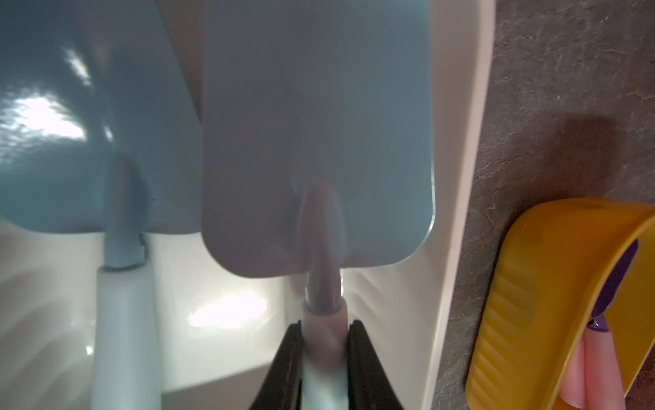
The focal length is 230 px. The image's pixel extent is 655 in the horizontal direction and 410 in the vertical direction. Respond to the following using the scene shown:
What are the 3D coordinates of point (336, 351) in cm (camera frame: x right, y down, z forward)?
(0.4, 4.6, 7.6)

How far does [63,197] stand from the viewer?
0.086 m

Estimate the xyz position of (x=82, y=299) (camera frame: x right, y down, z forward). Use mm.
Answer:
(-108, 40, 102)

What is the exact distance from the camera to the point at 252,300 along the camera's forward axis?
0.427 ft

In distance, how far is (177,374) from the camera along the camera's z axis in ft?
0.417

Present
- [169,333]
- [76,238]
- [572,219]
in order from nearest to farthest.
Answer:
1. [76,238]
2. [169,333]
3. [572,219]

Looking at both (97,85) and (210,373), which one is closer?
(97,85)

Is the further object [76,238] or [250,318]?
[250,318]

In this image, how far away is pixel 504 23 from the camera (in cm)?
14.4

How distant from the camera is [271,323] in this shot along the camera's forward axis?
0.139m

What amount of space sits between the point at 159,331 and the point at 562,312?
0.246 metres

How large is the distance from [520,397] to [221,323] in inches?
9.21

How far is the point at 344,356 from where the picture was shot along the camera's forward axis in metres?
0.077

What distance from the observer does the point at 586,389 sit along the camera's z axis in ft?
0.767

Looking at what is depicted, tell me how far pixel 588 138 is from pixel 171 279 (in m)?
0.340

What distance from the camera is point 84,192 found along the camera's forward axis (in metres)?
0.088
